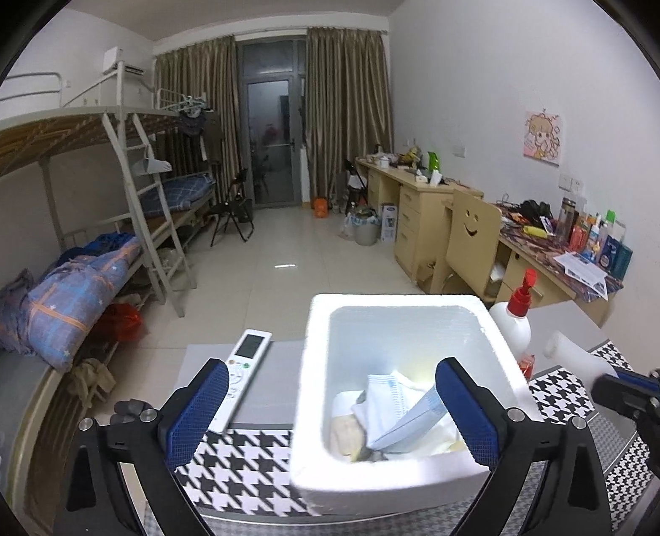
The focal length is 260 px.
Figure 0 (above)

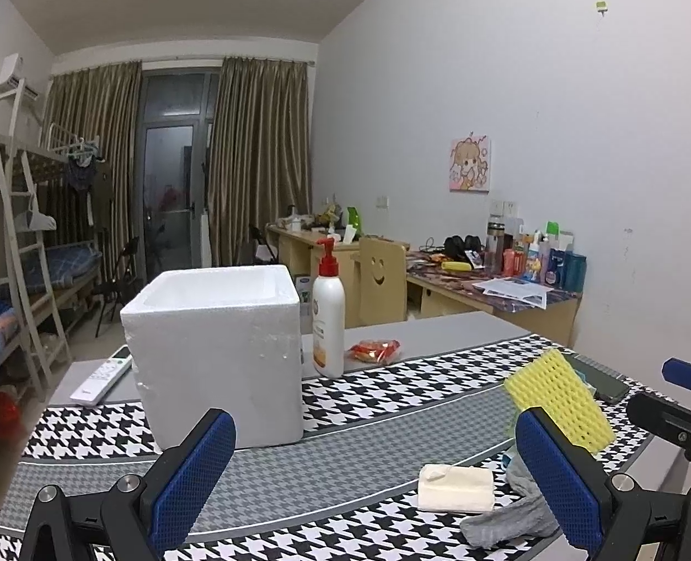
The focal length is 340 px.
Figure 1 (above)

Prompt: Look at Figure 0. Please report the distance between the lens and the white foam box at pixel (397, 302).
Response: ~241 millimetres

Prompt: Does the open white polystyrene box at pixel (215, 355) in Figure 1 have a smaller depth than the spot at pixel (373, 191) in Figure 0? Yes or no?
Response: Yes

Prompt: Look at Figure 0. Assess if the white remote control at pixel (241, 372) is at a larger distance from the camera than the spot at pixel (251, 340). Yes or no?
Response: No

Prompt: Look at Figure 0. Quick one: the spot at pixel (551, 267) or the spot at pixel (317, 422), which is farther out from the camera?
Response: The spot at pixel (551, 267)

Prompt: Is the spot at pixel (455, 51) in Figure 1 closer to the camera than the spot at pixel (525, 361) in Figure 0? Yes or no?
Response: No

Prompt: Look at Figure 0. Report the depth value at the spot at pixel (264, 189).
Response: ~3668 millimetres

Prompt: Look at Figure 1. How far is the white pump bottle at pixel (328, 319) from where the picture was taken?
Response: ~466 millimetres

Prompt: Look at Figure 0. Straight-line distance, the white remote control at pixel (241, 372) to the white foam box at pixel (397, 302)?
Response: ~241 millimetres

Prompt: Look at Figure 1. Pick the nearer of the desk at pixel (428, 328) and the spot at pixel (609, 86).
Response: The desk at pixel (428, 328)

